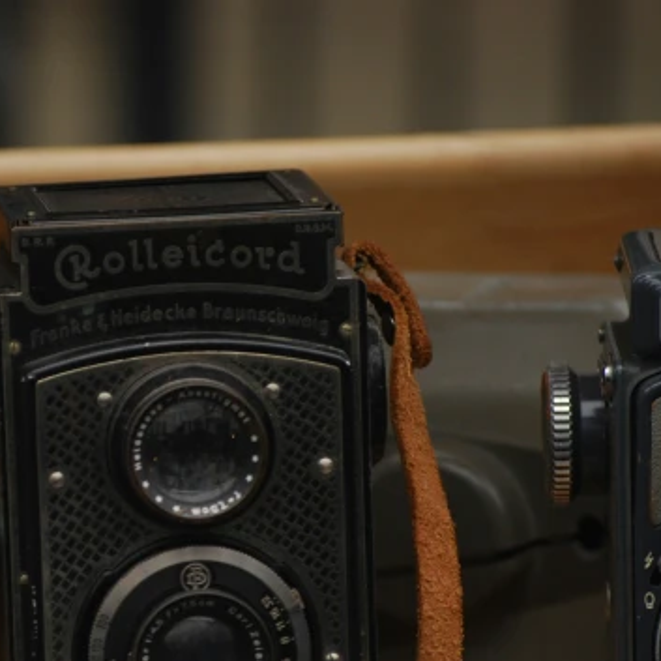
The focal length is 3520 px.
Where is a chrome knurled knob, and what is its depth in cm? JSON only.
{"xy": [560, 431], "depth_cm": 70.5}
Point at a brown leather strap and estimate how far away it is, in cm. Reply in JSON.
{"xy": [427, 545], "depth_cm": 71.0}
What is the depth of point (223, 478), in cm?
68.5
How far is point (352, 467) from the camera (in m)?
0.688
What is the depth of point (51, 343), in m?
0.680
